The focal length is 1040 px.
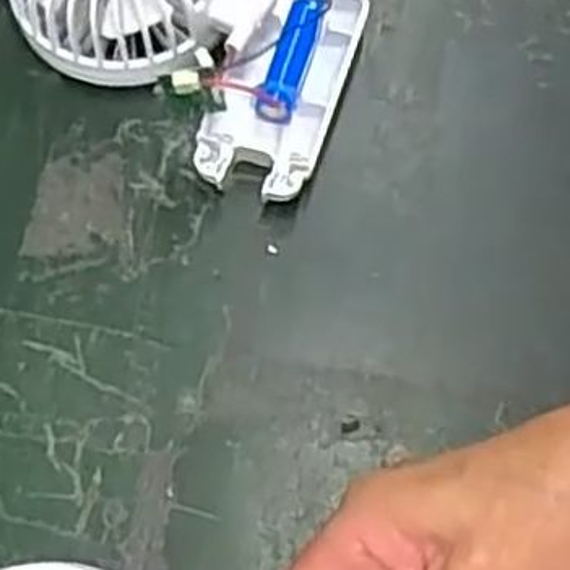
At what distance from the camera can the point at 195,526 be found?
344mm

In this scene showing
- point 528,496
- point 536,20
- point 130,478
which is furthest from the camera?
point 536,20

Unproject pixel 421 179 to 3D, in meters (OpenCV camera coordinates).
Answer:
(0.051, -0.039, 0.394)

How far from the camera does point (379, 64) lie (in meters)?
0.416

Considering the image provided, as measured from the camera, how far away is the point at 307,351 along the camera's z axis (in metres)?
0.370

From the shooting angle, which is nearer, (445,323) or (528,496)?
(528,496)

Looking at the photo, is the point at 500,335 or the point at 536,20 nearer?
the point at 500,335

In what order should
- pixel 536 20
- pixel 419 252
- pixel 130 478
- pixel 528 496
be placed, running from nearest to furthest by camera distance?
pixel 528 496, pixel 130 478, pixel 419 252, pixel 536 20

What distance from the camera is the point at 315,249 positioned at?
1.261 feet

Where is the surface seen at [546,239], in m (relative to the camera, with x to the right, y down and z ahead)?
(0.097, -0.017, 0.389)

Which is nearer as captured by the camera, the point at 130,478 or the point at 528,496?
the point at 528,496

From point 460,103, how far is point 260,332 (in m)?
0.122

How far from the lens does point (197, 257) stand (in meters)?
0.385

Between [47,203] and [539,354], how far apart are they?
0.620ft

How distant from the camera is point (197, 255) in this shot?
15.16 inches

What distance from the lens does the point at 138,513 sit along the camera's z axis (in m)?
0.344

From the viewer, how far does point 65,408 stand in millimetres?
360

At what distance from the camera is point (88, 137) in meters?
0.404

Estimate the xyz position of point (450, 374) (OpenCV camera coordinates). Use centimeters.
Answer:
(5.9, 3.2, 36.8)

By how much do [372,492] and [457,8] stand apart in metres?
0.220

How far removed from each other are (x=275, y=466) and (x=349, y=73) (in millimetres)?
156

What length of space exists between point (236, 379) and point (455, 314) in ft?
0.272

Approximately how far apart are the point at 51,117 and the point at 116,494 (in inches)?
5.94
